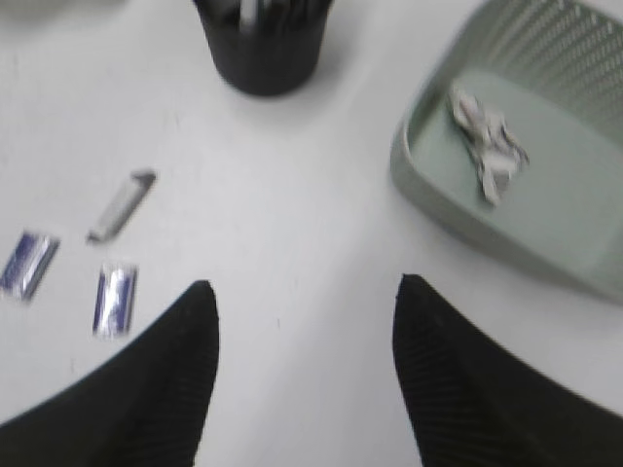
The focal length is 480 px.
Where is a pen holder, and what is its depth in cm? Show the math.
Pixel: (260, 62)
Opposite edges: (210, 48), (320, 48)
Size in the image = 320 - 210 = 110 px
Real size ≈ 7.0 cm
Distance = focal length × real size / size in the image = 480 × 7.0 / 110 = 30.5 cm
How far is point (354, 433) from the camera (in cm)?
33.5
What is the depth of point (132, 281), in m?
0.325
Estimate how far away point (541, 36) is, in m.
0.305
